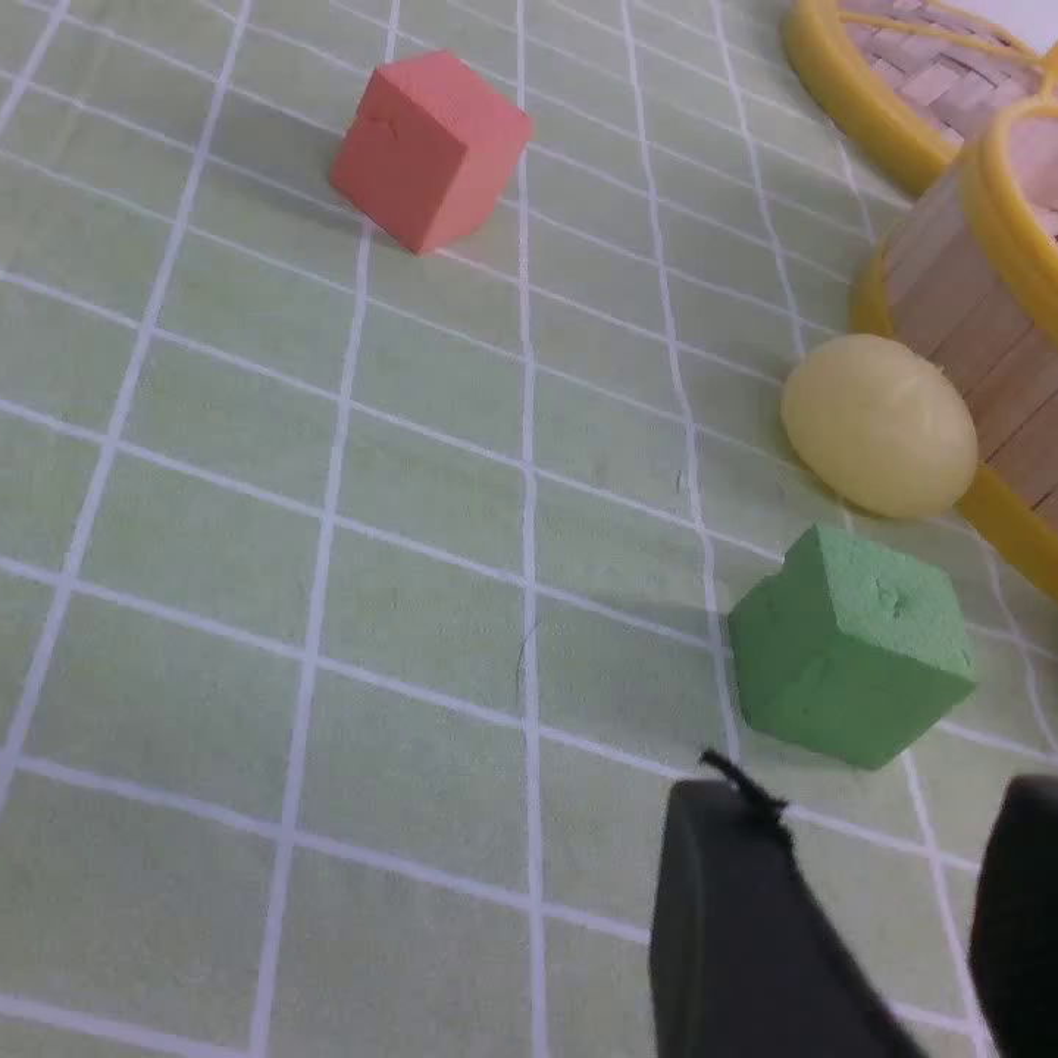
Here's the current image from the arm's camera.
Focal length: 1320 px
1. If the green cube located at [853, 645] were knocked straight sideways toward the closer of the photo's left and right edges, which edge would it head for, left or right?
(A) left (B) right
B
2. Ignoring the half of the frame that the green cube located at [853, 645] is missing from, which half remains to look at, left or right?
(A) right (B) left
A
